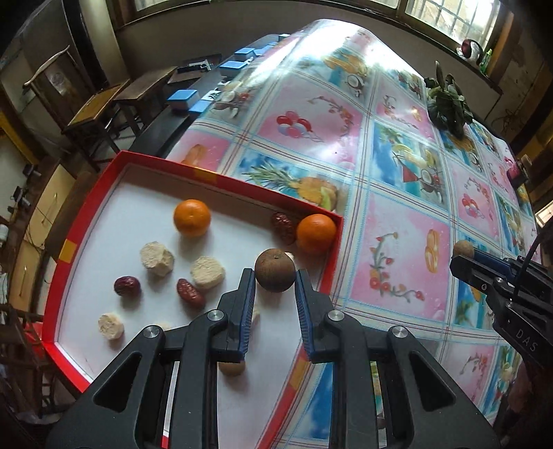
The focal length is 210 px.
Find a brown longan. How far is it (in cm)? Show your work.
Location: (275, 269)
Edges: (275, 248), (275, 292)
Size in pixels = 292 - 248 = 44 px
True size ≈ 2.6 cm
Distance from the camera = focal length · true size / size in pixels = 210 · 2.6 / 44 = 12.4 cm
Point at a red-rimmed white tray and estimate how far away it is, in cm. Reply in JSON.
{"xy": [221, 181], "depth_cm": 19.4}
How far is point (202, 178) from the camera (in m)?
0.198
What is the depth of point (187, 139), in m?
0.232
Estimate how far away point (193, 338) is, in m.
0.065
